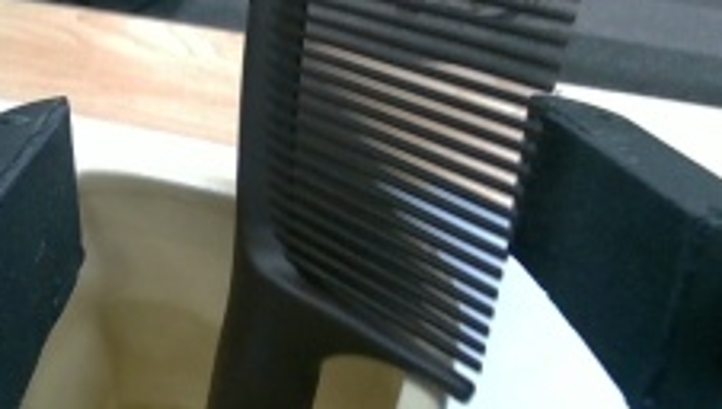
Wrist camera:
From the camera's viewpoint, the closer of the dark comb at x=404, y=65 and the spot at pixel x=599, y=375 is the dark comb at x=404, y=65.
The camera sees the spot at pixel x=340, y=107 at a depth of 4.1in.
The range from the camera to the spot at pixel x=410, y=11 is 3.8in.
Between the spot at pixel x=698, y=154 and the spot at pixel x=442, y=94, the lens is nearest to the spot at pixel x=442, y=94.
